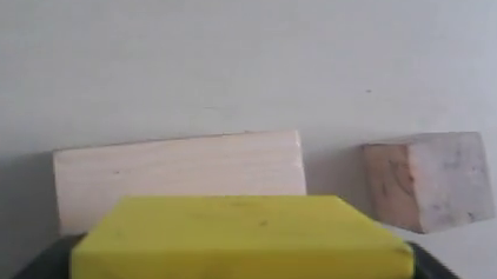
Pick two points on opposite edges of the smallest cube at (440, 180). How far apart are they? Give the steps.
Physical size ≈ 5.4 cm
Opposite edges: (370, 192), (488, 172)
Apparent size = √((488 - 370)² + (192 - 172)²) = 120 px
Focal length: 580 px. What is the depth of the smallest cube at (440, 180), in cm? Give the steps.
Distance from the camera = focal length · physical size / apparent size = 580 · 5.4 / 120 = 26.1 cm
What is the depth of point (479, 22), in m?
0.309
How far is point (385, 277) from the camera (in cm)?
10.2
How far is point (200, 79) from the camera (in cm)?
26.6
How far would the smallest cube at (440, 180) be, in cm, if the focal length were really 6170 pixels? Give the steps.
Distance from the camera = focal length · physical size / apparent size = 6170 · 5.4 / 120 = 277.6 cm
